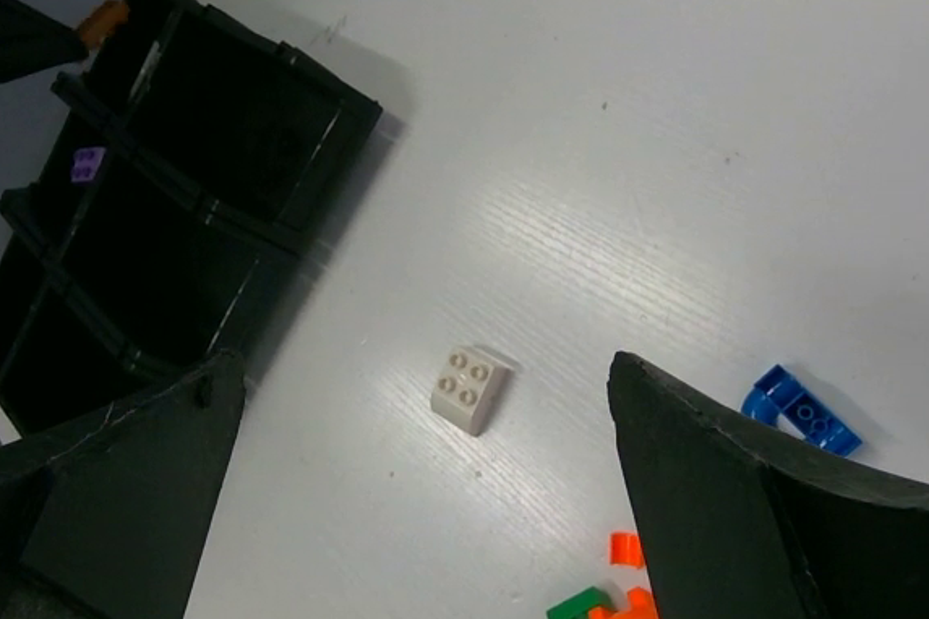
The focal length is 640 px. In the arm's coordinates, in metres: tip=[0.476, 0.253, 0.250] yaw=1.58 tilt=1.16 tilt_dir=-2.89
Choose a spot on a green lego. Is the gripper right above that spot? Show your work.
Green lego: pixel (571, 613)
Going straight down, the gripper lands at: (648, 403)
Error right in the picture: about -0.044 m
Error up in the picture: about -0.109 m
Picture right, in the arm's axes = (cos(yaw), sin(yaw)) = (cos(1.58), sin(1.58)) = (-0.009, 1.000)
Picture up, in the arm's axes = (-sin(yaw), cos(yaw)) = (-1.000, -0.009)
Move = error right * picture right + error up * picture up = -0.044 * (-0.009, 1.000) + (-0.109) * (-1.000, -0.009) = (0.109, -0.043) m
New position = tip + move = (0.476, 0.253) + (0.109, -0.043) = (0.585, 0.210) m
Distance to move = sqrt(0.109^2 + (-0.043)^2) = 0.117 m
Lined up (within 0.02 m)? 0.117 >= 0.02, so no
